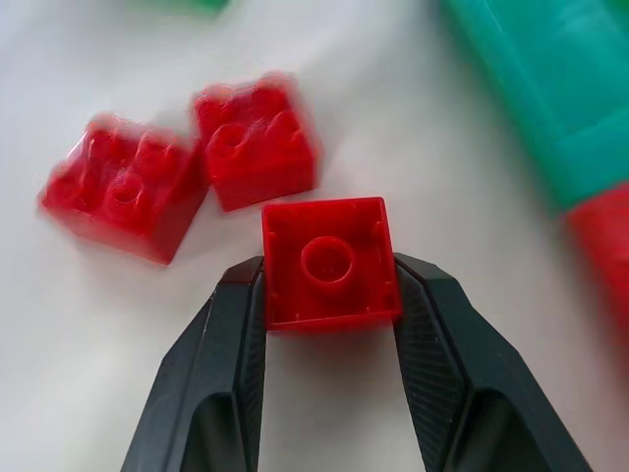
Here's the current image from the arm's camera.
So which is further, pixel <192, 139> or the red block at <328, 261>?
Pixel <192, 139>.

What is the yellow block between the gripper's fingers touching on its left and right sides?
The block is red; black fingers touch it.

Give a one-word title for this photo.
Grasping

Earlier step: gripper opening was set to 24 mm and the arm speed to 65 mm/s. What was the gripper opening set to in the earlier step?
24 mm

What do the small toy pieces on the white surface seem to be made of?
They seem to be made of hard, shiny plastic.

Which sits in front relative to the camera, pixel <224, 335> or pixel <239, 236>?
Pixel <224, 335>.

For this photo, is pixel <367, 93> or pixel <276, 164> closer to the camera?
Pixel <276, 164>.

